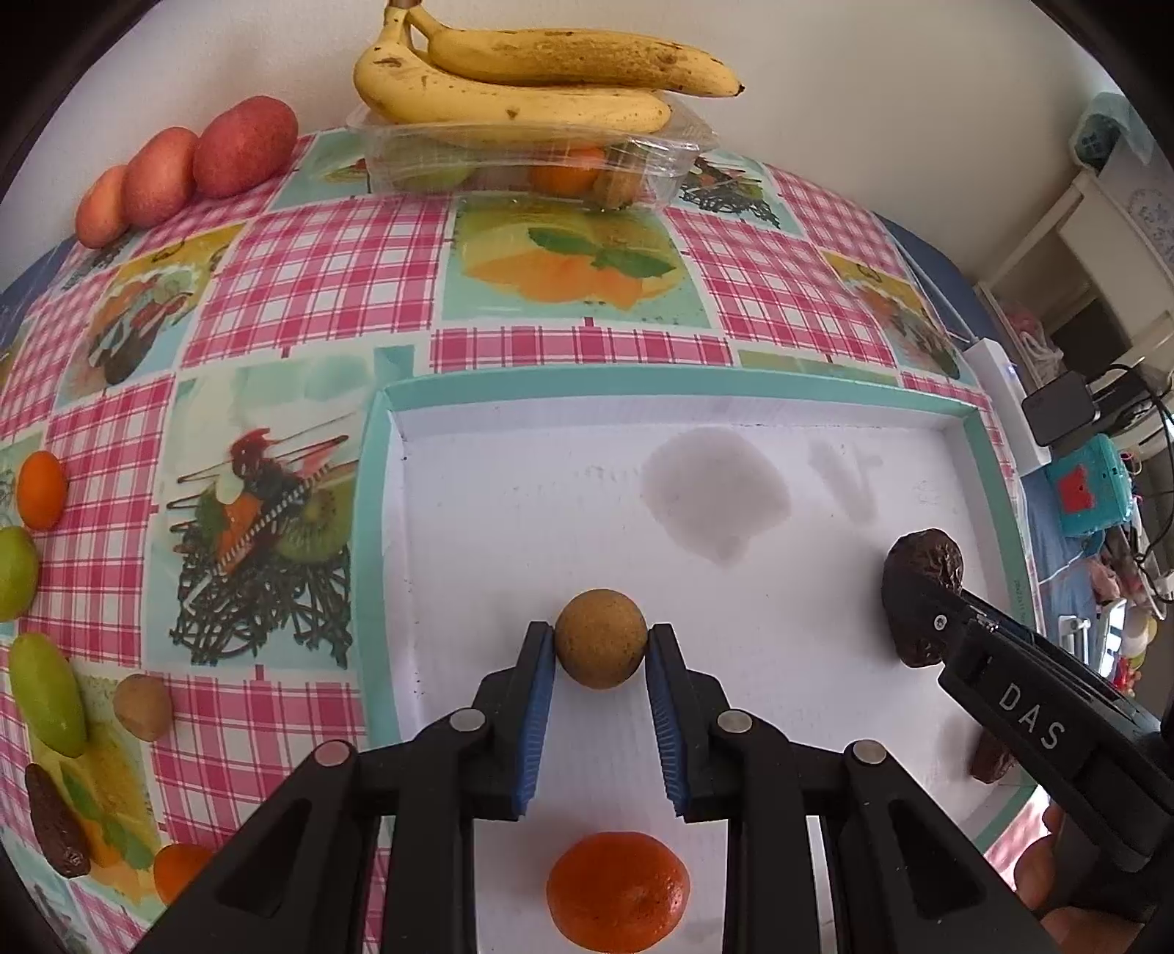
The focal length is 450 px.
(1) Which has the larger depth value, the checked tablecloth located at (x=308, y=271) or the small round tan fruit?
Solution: checked tablecloth
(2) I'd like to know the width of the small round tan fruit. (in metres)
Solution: 0.024
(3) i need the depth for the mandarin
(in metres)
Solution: 0.082
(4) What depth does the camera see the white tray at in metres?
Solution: 0.159
